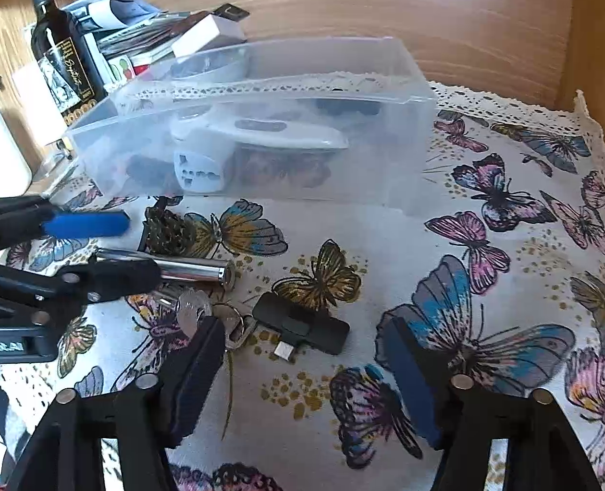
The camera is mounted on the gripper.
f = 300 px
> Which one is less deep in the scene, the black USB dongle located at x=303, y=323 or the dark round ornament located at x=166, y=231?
black USB dongle
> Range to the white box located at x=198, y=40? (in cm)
28.4
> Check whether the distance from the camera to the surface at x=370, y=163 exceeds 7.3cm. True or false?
True.
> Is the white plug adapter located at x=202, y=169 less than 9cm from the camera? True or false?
False.
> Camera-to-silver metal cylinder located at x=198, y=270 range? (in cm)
14.6
